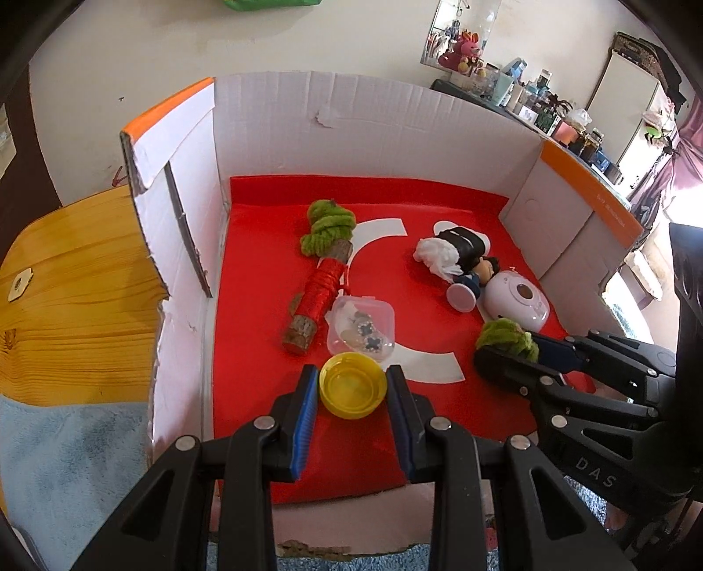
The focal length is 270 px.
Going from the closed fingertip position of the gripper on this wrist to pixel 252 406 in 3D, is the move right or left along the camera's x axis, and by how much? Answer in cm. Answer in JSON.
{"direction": "left", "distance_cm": 4.8}

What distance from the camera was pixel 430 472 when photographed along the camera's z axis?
0.061 meters

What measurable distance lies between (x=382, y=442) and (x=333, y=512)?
4.3 cm

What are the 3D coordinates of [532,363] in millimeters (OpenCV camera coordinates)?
(91, 31, 111)

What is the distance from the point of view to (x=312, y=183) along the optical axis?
192 millimetres

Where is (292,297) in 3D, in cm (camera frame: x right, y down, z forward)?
(-3.5, -0.3, 15.8)

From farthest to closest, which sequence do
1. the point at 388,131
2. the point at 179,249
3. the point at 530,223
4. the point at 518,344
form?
1. the point at 530,223
2. the point at 388,131
3. the point at 518,344
4. the point at 179,249

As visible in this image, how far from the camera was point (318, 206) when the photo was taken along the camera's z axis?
0.567 feet

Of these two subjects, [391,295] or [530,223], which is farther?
[530,223]

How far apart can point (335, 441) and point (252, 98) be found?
0.683 ft

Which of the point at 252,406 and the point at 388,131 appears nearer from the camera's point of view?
the point at 252,406

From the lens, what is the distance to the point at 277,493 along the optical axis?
0.096 meters

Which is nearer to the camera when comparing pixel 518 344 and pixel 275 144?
pixel 518 344

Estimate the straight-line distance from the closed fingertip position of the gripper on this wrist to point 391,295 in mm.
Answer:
62

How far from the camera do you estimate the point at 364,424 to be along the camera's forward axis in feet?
0.399

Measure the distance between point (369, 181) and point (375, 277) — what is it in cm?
8.4

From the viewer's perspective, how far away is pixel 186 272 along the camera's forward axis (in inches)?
4.57

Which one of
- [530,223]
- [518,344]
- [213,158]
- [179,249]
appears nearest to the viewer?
[179,249]

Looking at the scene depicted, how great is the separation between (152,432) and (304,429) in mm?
53

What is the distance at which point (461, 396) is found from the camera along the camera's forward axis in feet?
0.450

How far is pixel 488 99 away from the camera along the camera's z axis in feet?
2.887

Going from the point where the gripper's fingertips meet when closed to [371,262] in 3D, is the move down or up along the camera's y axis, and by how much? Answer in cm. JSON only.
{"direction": "up", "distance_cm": 6.2}

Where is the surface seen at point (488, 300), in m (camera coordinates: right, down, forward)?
(0.093, -0.001, 0.168)

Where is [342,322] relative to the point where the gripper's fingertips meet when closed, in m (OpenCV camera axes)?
(-0.005, -0.025, 0.007)

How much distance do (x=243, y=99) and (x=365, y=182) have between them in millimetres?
116

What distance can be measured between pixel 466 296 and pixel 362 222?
0.319ft

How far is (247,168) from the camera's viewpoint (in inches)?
6.74
